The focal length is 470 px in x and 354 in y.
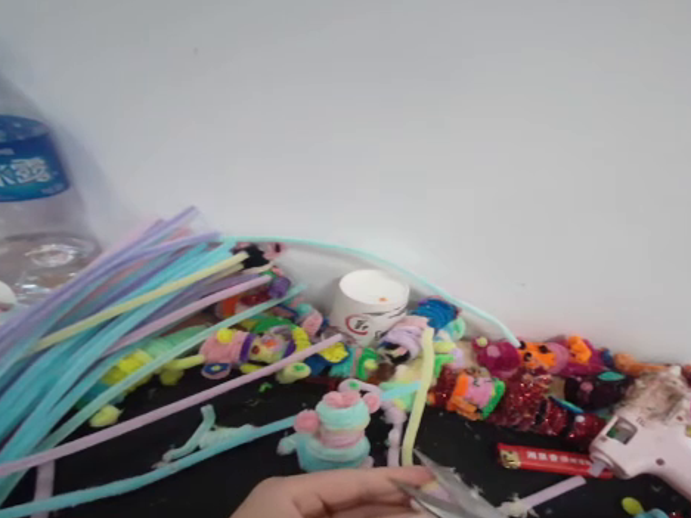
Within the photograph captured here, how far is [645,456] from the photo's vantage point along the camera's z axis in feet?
0.792

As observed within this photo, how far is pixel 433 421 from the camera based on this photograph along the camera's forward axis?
30.4 cm

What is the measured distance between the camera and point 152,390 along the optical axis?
1.048 feet

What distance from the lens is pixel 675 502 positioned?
0.249 metres

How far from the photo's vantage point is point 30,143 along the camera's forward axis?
30.9cm

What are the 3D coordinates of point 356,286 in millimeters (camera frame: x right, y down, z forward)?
(9, 26, 336)

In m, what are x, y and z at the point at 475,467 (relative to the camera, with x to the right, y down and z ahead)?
(0.084, 0.181, 0.277)

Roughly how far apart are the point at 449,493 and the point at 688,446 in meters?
0.167

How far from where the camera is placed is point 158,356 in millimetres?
315

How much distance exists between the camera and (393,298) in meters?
0.330

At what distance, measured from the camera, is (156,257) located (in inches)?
13.73

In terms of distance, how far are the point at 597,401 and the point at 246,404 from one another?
249 mm

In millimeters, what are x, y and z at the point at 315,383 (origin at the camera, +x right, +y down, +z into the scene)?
(-20, 119, 329)

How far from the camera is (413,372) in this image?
0.303m
